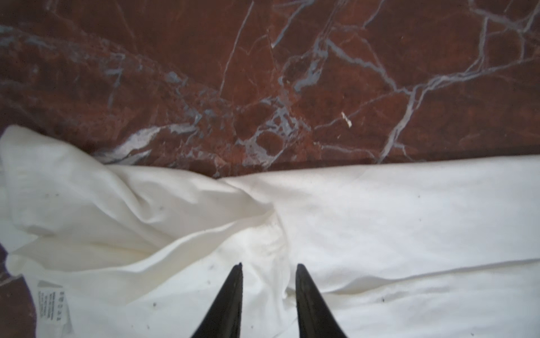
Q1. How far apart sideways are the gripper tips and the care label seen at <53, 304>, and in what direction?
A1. Left by 0.184 m

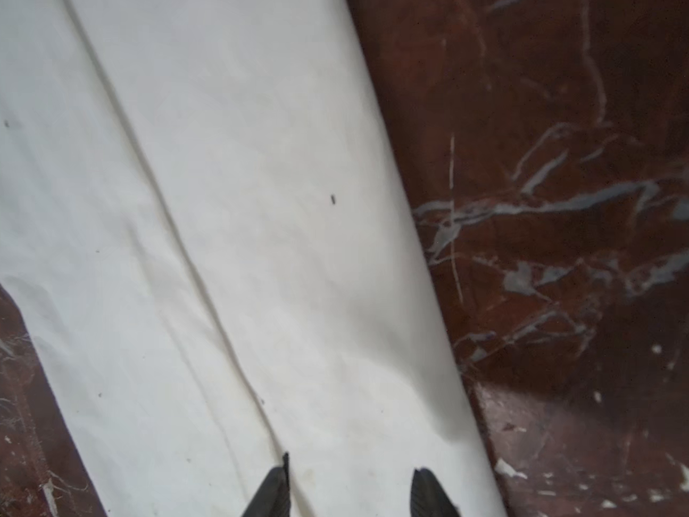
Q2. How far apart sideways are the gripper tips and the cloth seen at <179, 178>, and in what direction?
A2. Left by 0.053 m

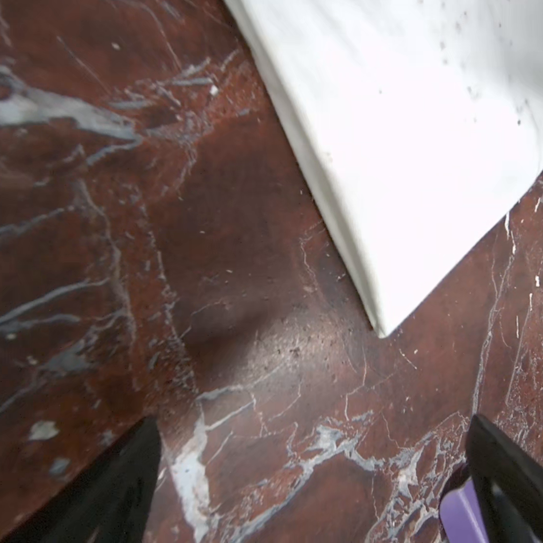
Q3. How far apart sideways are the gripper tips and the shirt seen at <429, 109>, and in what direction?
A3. Right by 0.055 m

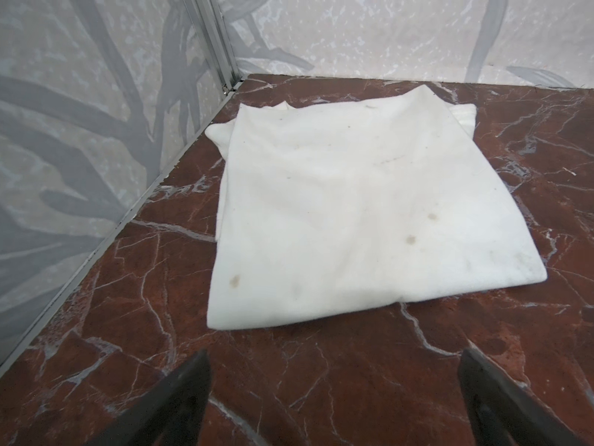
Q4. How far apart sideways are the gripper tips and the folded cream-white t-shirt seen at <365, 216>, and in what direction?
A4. Right by 0.025 m

